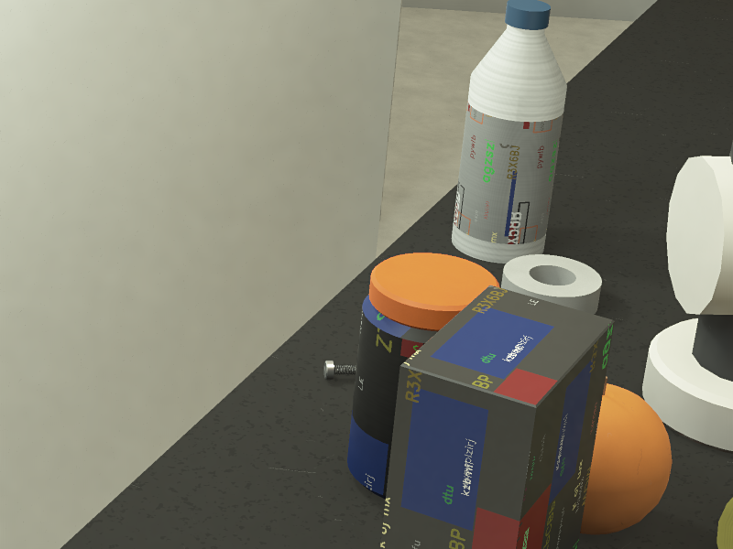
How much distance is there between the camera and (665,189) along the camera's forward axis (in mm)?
1433

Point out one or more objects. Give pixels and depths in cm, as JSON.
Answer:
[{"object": "bottle", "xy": [510, 141], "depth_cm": 123.8}]

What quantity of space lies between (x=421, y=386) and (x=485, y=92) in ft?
1.65

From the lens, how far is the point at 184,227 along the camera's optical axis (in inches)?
70.36

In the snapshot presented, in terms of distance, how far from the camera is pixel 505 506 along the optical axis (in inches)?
30.24

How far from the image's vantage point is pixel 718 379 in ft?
3.51

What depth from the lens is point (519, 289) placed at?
47.21 inches

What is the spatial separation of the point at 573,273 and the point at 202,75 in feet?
2.05

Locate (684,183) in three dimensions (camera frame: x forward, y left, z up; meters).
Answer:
(1.068, -0.188, 0.054)

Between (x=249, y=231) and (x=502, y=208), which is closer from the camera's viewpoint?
(x=502, y=208)

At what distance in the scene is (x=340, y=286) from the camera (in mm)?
2257

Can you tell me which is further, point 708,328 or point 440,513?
point 708,328

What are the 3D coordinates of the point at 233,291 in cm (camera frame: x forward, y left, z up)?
(194.1, 14.3, -1.8)

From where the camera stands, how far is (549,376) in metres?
0.77

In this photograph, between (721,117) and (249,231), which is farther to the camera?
(249,231)

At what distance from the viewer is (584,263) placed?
4.075ft

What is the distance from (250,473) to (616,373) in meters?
0.27

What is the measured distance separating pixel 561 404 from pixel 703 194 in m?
0.30
